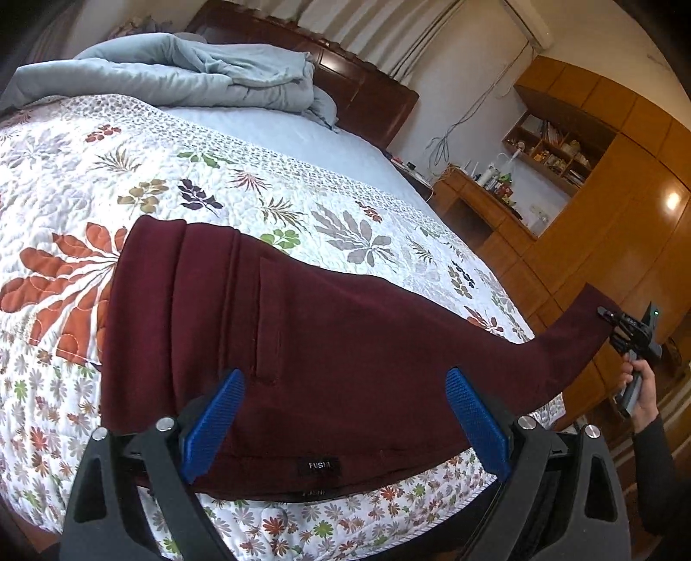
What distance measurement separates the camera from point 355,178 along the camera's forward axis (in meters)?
0.772

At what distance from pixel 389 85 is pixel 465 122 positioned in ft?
2.878

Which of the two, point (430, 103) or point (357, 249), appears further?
point (430, 103)

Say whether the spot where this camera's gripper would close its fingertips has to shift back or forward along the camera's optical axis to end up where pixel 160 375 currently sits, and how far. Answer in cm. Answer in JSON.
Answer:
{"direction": "back", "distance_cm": 2.1}

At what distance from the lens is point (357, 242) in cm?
44.2

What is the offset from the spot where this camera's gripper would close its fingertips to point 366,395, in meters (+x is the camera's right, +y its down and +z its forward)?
(0.018, 0.048, 0.077)

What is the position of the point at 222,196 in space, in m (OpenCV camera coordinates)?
(-0.176, -0.141, 0.336)

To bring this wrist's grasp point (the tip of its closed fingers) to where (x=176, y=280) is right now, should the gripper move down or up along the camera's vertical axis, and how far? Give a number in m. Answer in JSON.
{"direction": "up", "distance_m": 0.043}

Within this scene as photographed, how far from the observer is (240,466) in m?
0.108

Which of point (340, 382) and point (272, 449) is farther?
point (340, 382)

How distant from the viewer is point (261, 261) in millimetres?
201

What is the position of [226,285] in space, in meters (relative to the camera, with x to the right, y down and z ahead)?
(-0.078, -0.006, 0.163)

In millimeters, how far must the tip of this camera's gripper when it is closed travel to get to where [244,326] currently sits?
72

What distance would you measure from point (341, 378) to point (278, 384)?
0.193 feet

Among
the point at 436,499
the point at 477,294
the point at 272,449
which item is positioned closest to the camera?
the point at 272,449

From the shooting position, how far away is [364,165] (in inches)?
38.53

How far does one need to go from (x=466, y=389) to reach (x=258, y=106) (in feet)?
3.969

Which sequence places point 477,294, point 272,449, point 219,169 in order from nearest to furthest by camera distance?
1. point 272,449
2. point 219,169
3. point 477,294

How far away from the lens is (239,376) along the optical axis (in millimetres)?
104

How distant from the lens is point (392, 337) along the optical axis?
27.6 centimetres

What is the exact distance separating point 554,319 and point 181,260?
1805 millimetres

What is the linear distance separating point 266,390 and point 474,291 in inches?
22.65

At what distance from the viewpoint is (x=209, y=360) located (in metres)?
0.130

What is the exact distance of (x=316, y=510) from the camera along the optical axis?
13.8 cm

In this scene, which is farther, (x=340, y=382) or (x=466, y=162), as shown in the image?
(x=466, y=162)

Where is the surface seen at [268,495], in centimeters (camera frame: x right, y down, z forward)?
(-4.2, 11.2, 11.3)

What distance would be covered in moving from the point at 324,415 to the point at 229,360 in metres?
0.077
